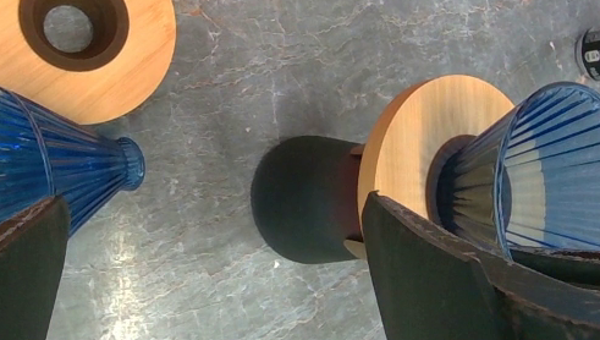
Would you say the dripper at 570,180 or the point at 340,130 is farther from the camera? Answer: The point at 340,130
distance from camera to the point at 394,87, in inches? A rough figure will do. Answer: ~17 in
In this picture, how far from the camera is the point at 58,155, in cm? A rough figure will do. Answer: ~23 cm
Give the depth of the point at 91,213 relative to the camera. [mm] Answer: ~267 mm
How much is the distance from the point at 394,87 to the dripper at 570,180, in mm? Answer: ~189 mm
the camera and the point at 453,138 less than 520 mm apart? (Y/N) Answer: Y
